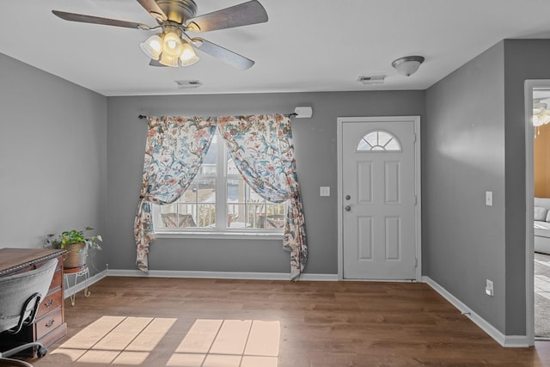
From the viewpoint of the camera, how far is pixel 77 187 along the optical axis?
376 cm

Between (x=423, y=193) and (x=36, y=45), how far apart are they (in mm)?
4290

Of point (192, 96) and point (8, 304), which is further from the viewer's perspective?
point (192, 96)

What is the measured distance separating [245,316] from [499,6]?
3155 millimetres

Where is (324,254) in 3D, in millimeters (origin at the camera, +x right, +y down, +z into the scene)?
(636, 918, 4062)

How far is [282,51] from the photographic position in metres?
2.79

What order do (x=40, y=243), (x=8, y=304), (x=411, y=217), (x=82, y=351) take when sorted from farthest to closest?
1. (x=411, y=217)
2. (x=40, y=243)
3. (x=82, y=351)
4. (x=8, y=304)

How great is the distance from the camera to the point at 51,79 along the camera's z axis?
3.35 metres

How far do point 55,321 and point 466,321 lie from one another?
360 centimetres

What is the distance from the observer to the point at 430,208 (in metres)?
3.92

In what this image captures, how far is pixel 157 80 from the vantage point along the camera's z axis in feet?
11.8

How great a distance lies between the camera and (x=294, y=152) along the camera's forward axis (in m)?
4.05

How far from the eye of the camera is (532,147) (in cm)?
248

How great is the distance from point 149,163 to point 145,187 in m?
0.32

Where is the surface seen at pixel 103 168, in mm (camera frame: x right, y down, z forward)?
(-2286, -195, 4211)

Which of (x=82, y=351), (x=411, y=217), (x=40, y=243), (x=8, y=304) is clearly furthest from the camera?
(x=411, y=217)

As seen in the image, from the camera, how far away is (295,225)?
4000mm

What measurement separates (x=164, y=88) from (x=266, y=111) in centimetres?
130

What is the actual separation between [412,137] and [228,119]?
2.36m

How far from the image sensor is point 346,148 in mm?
4027

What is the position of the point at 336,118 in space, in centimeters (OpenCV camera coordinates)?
(79, -84, 404)

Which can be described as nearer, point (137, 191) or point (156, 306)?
point (156, 306)

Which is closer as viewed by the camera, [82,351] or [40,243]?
[82,351]
